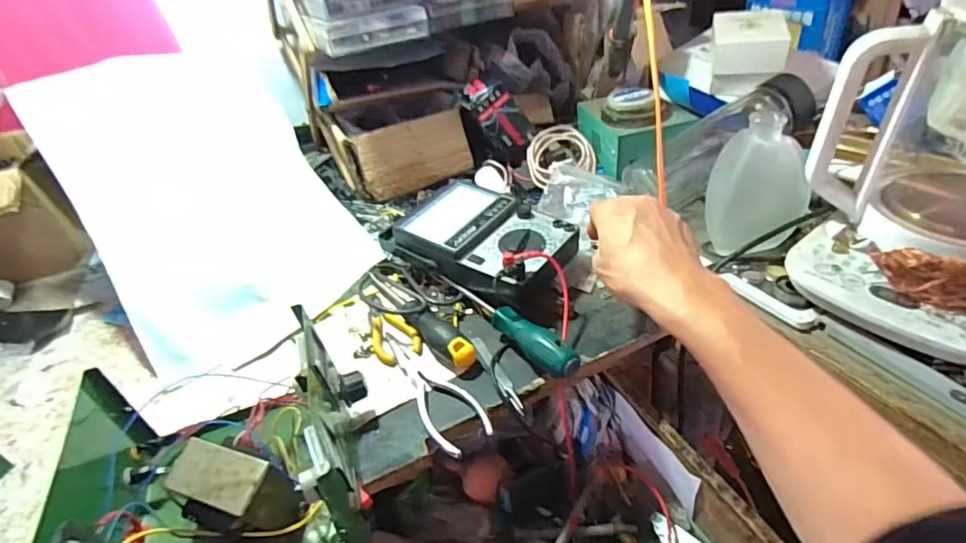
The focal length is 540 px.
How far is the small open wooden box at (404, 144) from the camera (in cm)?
73.5
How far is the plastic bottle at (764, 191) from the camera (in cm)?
53.3
